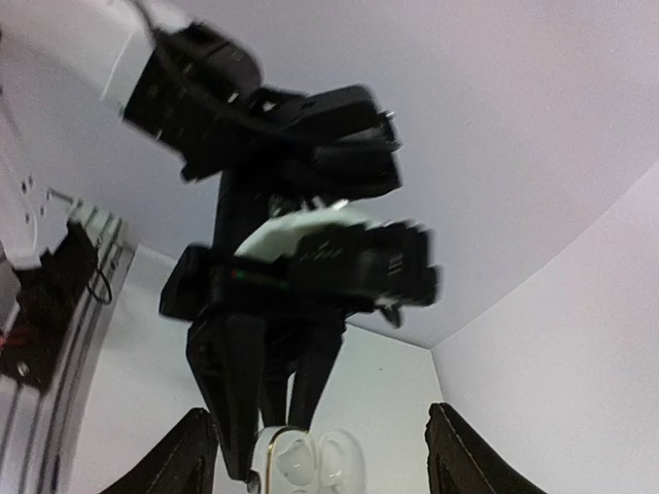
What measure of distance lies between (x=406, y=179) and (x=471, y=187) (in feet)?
0.365

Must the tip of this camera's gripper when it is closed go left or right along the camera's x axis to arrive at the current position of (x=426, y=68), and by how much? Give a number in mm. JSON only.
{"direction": "right", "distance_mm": 127}

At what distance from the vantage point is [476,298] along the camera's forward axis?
0.720 meters

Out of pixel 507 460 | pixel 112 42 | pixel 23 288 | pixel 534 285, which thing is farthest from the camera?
pixel 534 285

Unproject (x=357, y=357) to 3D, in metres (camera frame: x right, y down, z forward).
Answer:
(0.070, 0.217, 0.675)

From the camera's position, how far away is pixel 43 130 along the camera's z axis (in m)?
0.377

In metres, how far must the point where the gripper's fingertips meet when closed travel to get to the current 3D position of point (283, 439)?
0.047

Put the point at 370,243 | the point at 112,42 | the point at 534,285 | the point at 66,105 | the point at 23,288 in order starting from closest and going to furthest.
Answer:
the point at 370,243, the point at 112,42, the point at 23,288, the point at 66,105, the point at 534,285

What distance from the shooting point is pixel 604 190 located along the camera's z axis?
1.737ft

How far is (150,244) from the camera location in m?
0.538

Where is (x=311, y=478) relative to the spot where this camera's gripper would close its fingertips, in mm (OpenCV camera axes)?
(-4, 41, 30)

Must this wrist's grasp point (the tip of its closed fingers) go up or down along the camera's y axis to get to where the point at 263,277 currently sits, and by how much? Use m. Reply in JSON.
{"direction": "up", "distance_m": 0.038}

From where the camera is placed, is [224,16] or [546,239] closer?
[224,16]

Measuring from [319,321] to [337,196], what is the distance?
7.9 centimetres

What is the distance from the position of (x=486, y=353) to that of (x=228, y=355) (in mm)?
731

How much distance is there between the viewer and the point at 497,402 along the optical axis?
0.643 m

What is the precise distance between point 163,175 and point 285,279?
0.371 meters

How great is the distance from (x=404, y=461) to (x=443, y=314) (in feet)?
1.088

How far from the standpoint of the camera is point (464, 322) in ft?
2.575

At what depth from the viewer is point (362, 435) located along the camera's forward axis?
21.58 inches

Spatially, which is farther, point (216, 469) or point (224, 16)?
point (216, 469)

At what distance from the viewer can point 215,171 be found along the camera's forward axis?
19.4 cm

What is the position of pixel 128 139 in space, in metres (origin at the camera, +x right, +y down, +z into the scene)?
(-0.260, -0.145, 0.411)

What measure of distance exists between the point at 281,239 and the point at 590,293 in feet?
2.233

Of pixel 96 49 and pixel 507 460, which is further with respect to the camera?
pixel 507 460

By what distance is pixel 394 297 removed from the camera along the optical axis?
0.348 ft

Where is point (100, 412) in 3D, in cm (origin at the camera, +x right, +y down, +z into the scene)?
(-26.5, 19.7, 33.5)
